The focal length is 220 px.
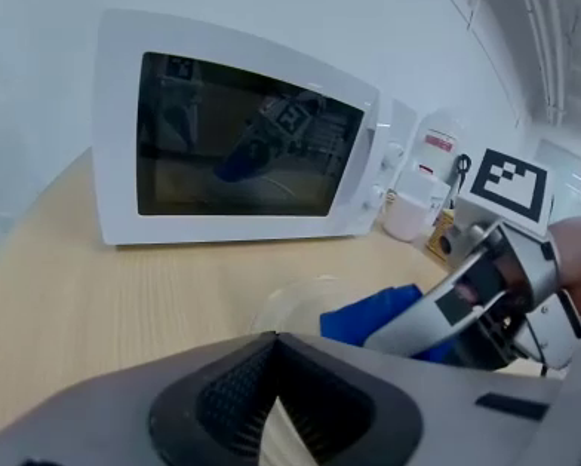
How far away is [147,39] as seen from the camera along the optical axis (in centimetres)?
13.0

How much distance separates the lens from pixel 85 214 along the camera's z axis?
0.269 meters

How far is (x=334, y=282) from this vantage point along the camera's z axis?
1.004 feet

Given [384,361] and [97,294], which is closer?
[384,361]

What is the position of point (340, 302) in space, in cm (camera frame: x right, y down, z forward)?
(6.3, 8.7, 27.6)

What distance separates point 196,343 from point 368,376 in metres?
0.164

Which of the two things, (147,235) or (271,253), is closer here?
(147,235)

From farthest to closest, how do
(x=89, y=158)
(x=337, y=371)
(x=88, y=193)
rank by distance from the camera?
(x=89, y=158)
(x=88, y=193)
(x=337, y=371)

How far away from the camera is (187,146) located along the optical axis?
208 mm

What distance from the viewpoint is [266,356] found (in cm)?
9.8

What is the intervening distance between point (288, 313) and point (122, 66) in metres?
0.290

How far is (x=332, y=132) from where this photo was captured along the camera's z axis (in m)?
0.277

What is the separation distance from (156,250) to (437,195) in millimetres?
1731

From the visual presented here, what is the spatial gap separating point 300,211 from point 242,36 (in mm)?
233

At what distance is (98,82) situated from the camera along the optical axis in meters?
0.130

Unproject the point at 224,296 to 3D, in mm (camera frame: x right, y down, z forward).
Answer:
(-71, 70, 235)

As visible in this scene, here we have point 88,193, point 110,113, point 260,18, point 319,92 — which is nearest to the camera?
point 110,113

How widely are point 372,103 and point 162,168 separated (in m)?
0.280

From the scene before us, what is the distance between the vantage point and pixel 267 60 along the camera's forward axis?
18.7cm

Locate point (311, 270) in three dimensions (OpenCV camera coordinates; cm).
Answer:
(3.1, 5.4, 31.8)

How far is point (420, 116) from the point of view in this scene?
4.308 feet

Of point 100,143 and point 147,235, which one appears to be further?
point 147,235

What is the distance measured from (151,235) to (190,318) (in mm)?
113
